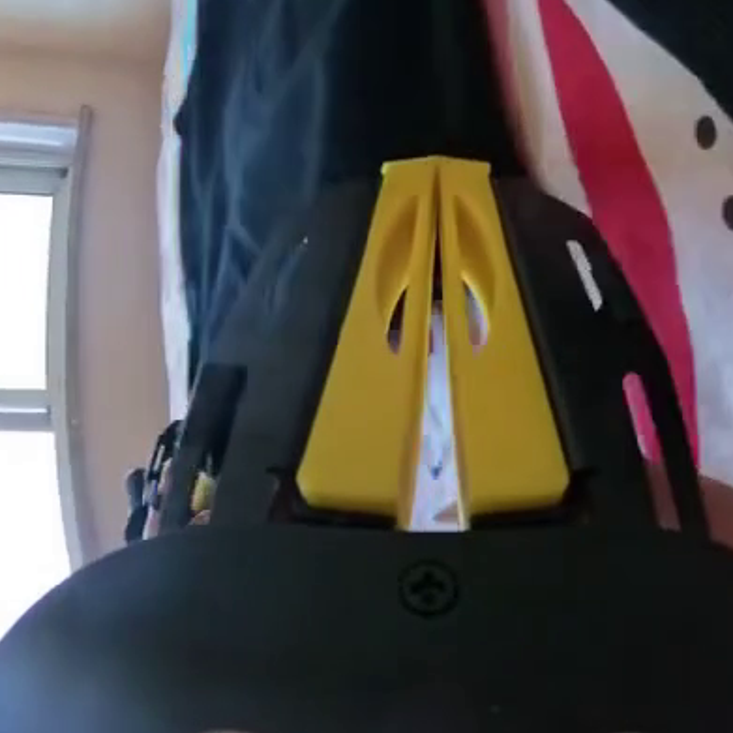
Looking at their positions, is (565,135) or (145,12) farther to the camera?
(145,12)

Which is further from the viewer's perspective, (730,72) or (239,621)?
(730,72)

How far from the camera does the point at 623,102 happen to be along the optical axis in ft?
0.345

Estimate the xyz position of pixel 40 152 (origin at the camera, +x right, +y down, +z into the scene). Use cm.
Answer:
(-114.2, -62.9, 150.3)

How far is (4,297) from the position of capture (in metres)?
1.499

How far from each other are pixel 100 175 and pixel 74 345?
0.527m

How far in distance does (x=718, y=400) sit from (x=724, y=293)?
24 mm

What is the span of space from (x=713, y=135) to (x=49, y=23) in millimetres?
1895

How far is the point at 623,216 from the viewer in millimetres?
115

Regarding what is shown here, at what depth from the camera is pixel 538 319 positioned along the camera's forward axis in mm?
79

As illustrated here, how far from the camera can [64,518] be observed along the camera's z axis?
1430 mm

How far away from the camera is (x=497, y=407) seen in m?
0.073

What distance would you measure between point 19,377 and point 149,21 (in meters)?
1.202

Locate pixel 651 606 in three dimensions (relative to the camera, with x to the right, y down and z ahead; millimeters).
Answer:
(28, 28, 50)

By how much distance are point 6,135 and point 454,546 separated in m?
1.952

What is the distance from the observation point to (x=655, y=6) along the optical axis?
0.082 m

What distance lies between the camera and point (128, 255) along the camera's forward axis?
1.462 metres

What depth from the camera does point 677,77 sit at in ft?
0.296

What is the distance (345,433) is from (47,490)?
173.6 centimetres

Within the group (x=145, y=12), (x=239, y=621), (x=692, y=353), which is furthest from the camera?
(x=145, y=12)

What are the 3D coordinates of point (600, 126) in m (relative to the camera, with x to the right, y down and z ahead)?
(0.060, -0.058, 0.114)

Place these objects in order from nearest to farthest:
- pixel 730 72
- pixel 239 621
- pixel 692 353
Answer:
1. pixel 239 621
2. pixel 730 72
3. pixel 692 353
